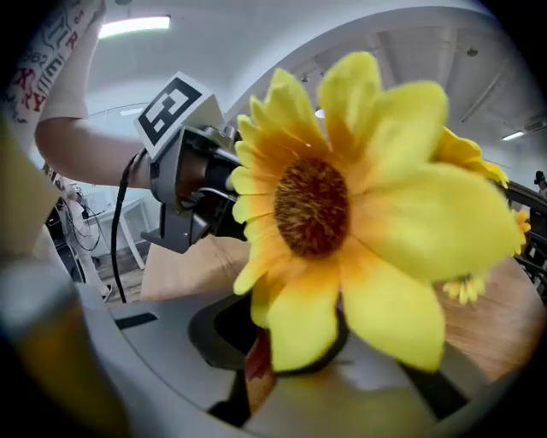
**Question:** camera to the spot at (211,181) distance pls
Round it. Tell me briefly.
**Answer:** It's roughly 0.10 m from the lens.

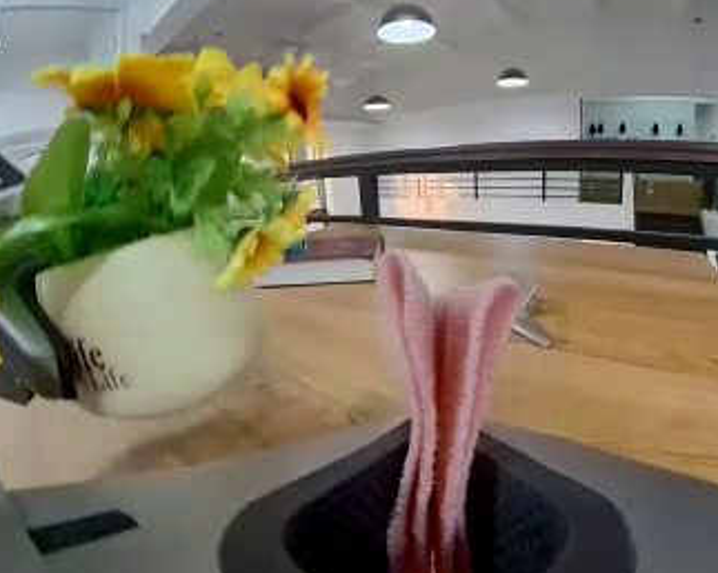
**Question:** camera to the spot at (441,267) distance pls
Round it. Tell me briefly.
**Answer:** It's roughly 0.59 m from the lens.

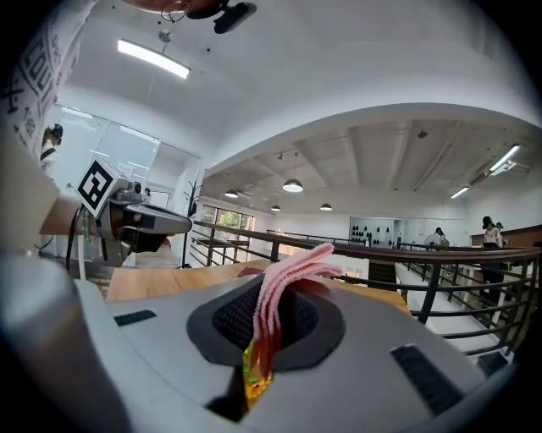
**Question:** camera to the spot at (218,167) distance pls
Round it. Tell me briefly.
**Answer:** It's roughly 2.28 m from the lens.

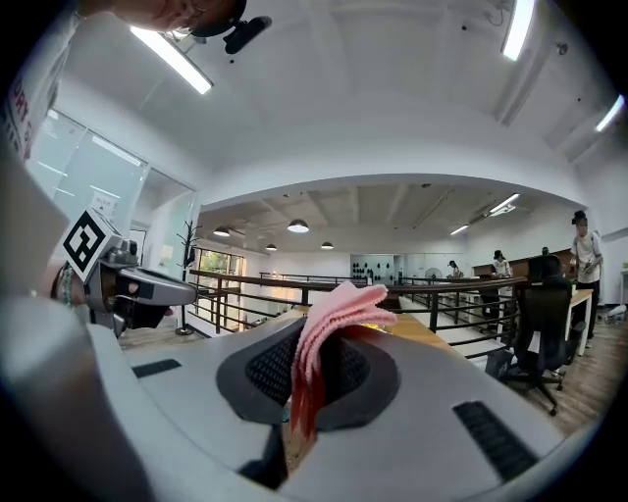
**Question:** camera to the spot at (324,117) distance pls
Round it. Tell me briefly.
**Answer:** It's roughly 1.76 m from the lens.

